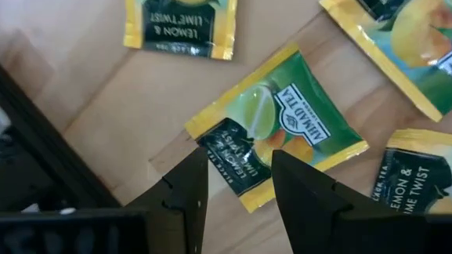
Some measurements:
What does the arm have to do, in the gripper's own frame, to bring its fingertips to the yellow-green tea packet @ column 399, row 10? Right 7.3 centimetres, then up 6.1 centimetres, then forward 2.9 centimetres.
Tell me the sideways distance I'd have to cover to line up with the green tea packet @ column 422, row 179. Right 9.7 centimetres.
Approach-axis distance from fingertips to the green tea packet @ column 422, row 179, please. 1.7 centimetres.
